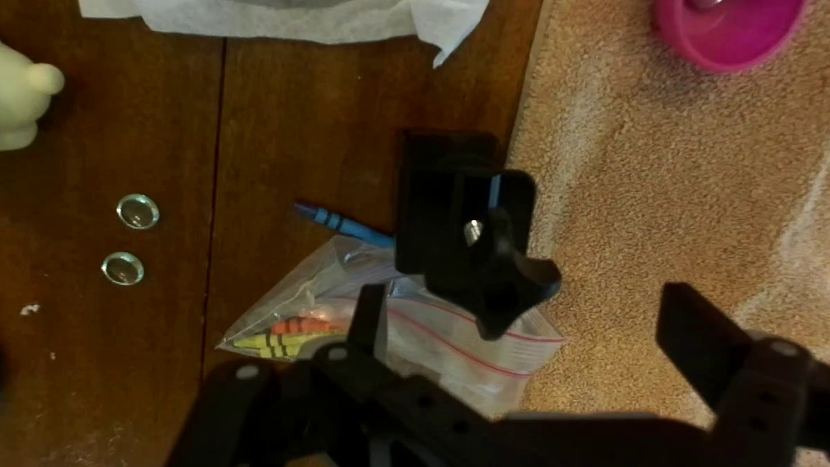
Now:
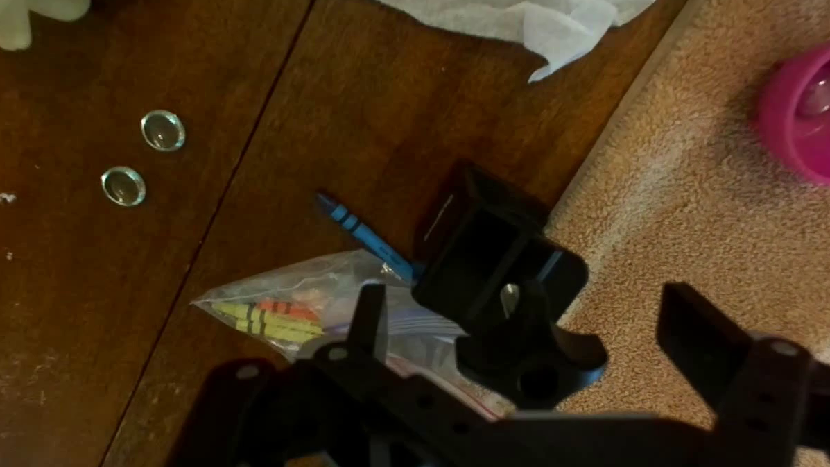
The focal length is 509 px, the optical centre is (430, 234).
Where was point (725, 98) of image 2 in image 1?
[624, 18]
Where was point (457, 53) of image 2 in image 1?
[366, 60]
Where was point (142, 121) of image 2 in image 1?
[117, 209]
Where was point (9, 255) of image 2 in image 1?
[52, 355]
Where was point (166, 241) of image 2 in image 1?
[176, 303]
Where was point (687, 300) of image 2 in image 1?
on the gripper
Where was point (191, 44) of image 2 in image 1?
[134, 130]
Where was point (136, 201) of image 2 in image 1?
[138, 278]
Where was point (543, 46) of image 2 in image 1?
[432, 34]
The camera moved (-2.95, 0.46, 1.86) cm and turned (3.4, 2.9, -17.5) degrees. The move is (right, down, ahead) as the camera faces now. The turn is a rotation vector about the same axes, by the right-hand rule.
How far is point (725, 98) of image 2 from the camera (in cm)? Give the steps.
Match in image 1: (624, 18)
Lens distortion: small
With the camera's turn undone = (624, 18) rotated by (-3.4, -2.9, 17.5) degrees = (641, 117)
Disparity in x = 641 - 725 = -84 px
Pixels from centre = 641 - 430 = 211 px
Depth = (focal length * move right - pixels from centre * move ahead) / disparity = (509 * (-2.95) - 211 * 1.86) / (-84) = (-1501.55 - 392.46) / (-84) = -1894.01 / (-84) = 22.5 cm
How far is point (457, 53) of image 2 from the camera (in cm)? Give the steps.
Match in image 1: (366, 60)
Lens distortion: small
With the camera's turn undone = (366, 60) rotated by (-3.4, -2.9, 17.5) degrees = (392, 77)
Disparity in x = 392 - 457 = -65 px
Pixels from centre = 392 - 430 = -38 px
Depth = (focal length * move right - pixels from centre * move ahead) / disparity = (509 * (-2.95) - (-38) * 1.86) / (-65) = (-1501.55 - (-70.68)) / (-65) = -1430.87 / (-65) = 22.0 cm
